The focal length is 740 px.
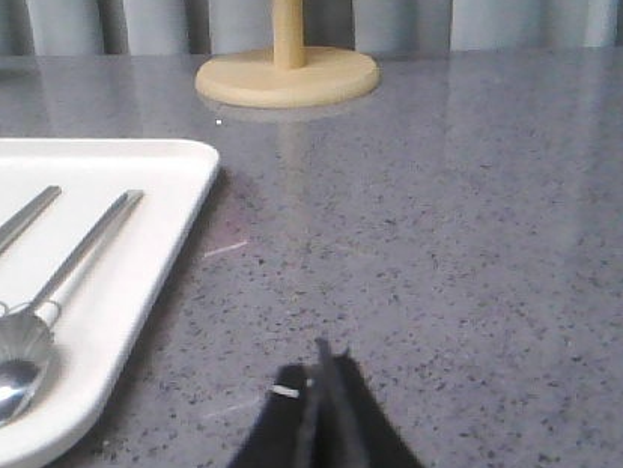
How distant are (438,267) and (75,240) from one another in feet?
0.570

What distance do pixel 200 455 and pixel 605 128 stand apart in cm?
36.1

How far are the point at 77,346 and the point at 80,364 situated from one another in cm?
1.3

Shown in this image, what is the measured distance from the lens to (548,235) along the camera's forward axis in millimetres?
349

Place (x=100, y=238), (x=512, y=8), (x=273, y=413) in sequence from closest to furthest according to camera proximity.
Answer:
(x=273, y=413) → (x=100, y=238) → (x=512, y=8)

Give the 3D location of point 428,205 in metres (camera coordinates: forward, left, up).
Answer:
(0.385, -0.061, 0.015)

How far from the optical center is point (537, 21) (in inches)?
26.50

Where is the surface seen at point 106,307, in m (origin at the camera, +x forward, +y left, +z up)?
(0.305, 0.084, -0.030)

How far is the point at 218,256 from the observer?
0.343 m

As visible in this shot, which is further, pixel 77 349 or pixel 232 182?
pixel 232 182

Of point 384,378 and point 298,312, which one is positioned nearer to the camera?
point 384,378

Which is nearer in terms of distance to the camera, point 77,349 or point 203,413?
point 203,413

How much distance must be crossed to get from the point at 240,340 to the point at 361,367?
0.049 m

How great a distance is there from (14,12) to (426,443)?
0.651 metres

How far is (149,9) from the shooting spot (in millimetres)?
695

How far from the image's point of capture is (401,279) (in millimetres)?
319

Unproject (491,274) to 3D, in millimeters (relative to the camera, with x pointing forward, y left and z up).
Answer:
(319, -77, -17)

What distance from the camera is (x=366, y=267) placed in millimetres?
329

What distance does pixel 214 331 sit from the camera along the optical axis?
288 millimetres

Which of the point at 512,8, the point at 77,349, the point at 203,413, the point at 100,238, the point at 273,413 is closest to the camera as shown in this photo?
the point at 273,413

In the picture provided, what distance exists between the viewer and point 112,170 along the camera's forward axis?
0.439 m

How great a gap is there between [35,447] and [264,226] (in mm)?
175

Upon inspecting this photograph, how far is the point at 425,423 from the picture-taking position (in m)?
0.239
